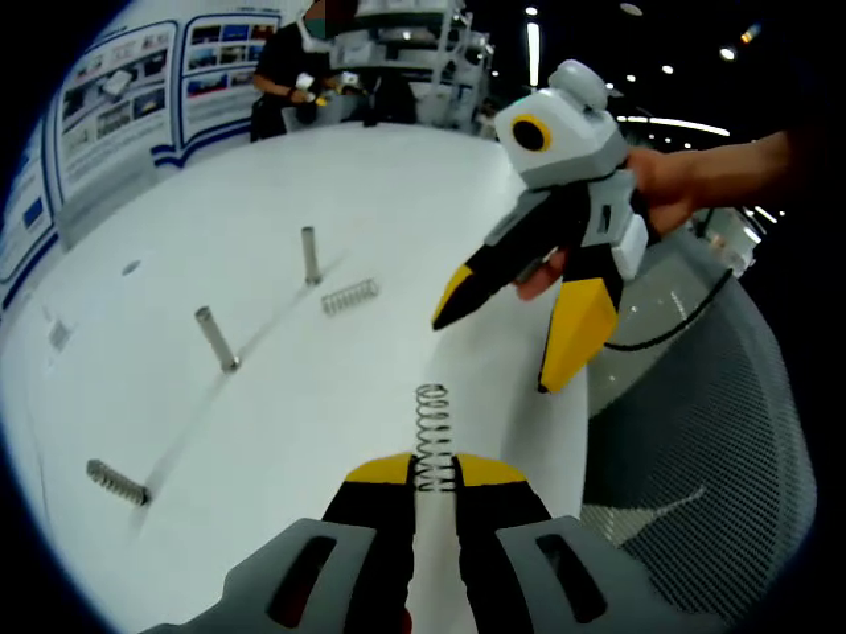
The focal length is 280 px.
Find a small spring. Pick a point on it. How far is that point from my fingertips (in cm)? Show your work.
Where the fingertips would meet: at (435, 454), depth ≈ 11.6 cm
Small spring: at (350, 296), depth ≈ 24.6 cm
Forward = object depth - fingertip depth = 24.6 - 11.6 = 13.0 cm
Right of the fingertips ≈ -7.3 cm
Down from the fingertips ≈ -8.3 cm
Straight-line distance = sqrt(forward^2 + right^2 + down^2) = sqrt(13.0^2 + (-7.3)^2 + (-8.3)^2) = 17.1 cm
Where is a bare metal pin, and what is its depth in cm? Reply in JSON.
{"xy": [230, 362], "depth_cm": 17.1}
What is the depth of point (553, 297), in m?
0.298
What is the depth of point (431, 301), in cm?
26.1
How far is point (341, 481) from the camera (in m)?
0.141
